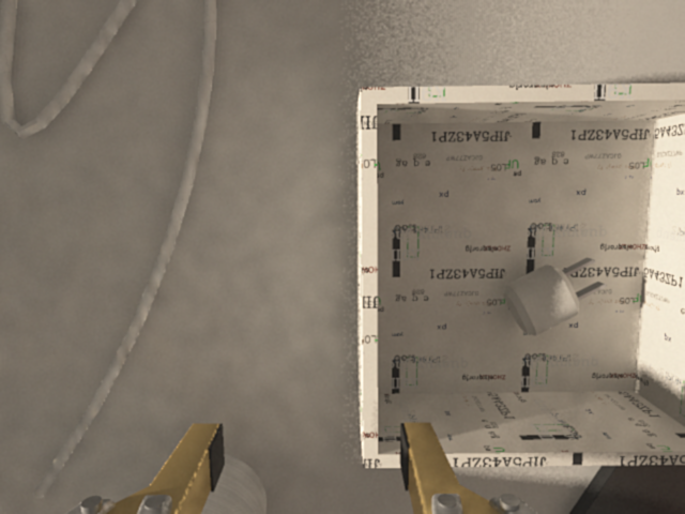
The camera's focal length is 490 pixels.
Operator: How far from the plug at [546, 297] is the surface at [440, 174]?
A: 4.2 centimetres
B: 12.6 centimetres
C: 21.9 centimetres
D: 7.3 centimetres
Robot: D
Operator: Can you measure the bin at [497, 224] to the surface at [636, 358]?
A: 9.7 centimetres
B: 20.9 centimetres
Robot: A
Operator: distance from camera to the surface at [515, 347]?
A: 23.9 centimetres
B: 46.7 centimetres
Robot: A
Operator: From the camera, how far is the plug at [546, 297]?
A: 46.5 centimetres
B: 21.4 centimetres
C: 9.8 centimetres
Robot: B
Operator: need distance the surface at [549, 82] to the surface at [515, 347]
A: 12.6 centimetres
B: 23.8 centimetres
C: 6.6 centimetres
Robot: A
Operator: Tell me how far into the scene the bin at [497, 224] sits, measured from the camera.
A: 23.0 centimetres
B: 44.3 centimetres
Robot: A
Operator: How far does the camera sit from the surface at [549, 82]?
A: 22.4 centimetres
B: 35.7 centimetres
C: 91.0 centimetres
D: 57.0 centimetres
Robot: A
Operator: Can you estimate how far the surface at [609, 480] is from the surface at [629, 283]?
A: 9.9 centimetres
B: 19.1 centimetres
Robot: A
